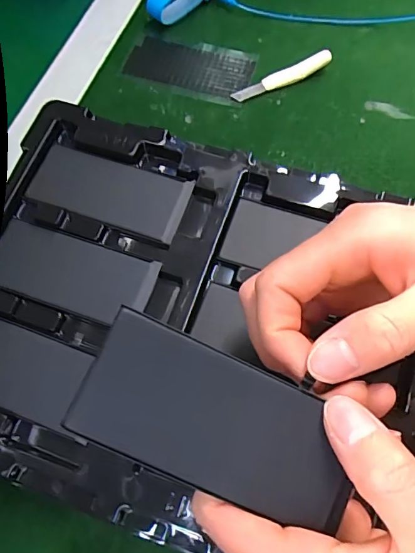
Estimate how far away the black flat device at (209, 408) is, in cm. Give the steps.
Edges: (90, 366), (352, 485)
Real span ≈ 9.8 cm
Span in pixels = √((352 - 90)² + (485 - 366)²) = 288 px
Focal length ≈ 440 px
Distance from the camera = focal length · real span / span in pixels = 440 · 9.8 / 288 = 15.0 cm
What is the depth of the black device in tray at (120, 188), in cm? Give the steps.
Edges: (40, 166), (183, 215)
Real span ≈ 9.6 cm
Span in pixels = √((183 - 40)² + (215 - 166)²) = 151 px
Distance from the camera = focal length · real span / span in pixels = 440 · 9.6 / 151 = 28.0 cm
